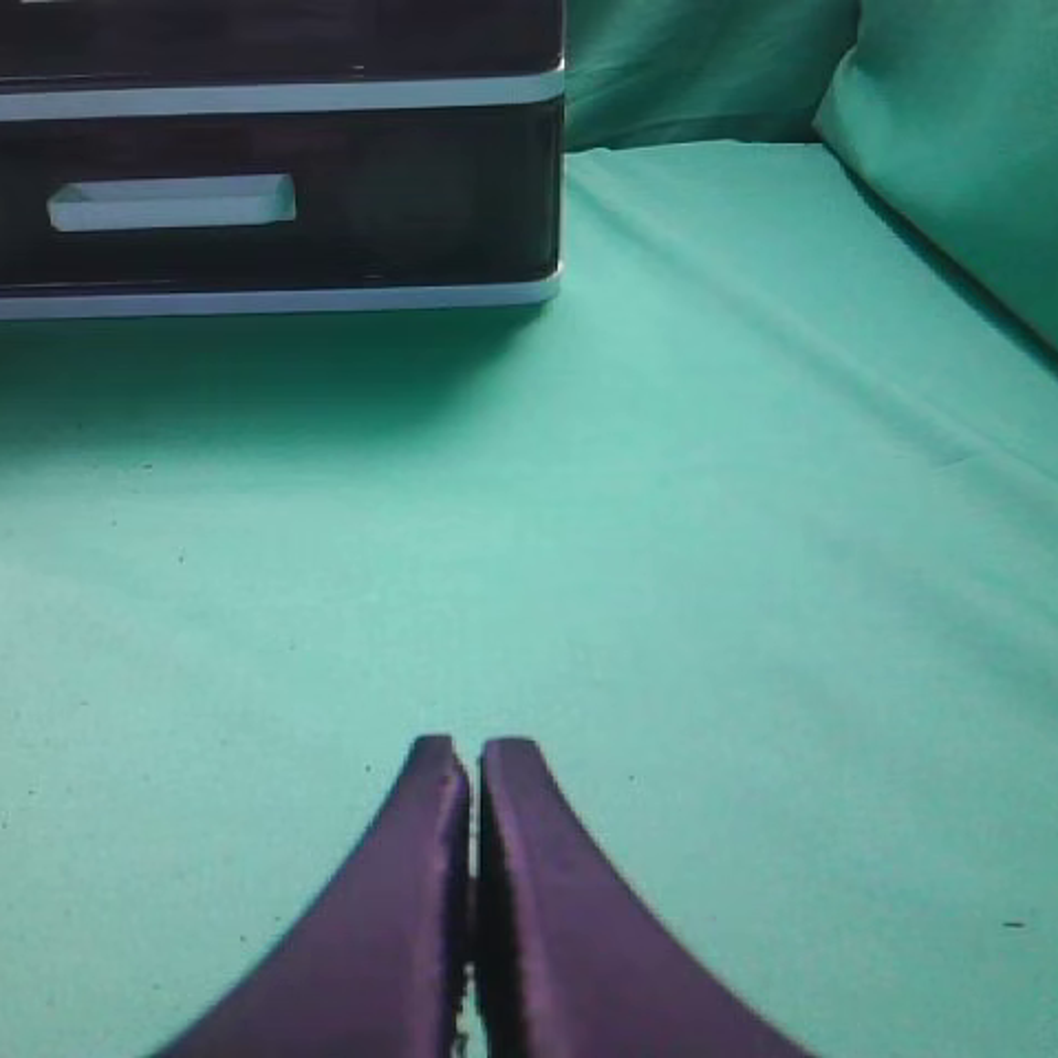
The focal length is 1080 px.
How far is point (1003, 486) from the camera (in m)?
0.385
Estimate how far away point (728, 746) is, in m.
0.300
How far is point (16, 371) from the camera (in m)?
0.489
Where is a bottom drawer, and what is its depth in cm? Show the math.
Position in the image: (378, 208)
Edge pixels: (191, 118), (199, 310)
Apparent span = sqrt((199 - 191)**2 + (310 - 118)**2) = 192 px
True span ~ 8.8 cm
Distance from the camera = focal length * true span / apparent span = 1080 * 8.8 / 192 = 49.5 cm
